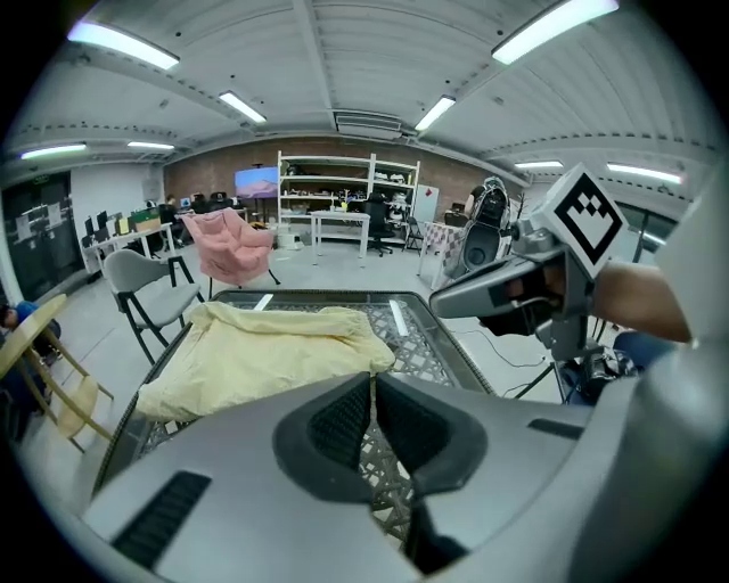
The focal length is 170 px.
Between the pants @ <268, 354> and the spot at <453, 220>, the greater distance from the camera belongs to the spot at <453, 220>.
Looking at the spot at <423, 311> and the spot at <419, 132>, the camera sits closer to the spot at <423, 311>.
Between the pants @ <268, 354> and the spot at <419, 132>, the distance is 4.47 m.
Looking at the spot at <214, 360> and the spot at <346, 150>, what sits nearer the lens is the spot at <214, 360>.
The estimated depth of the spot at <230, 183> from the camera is 3.25 m.
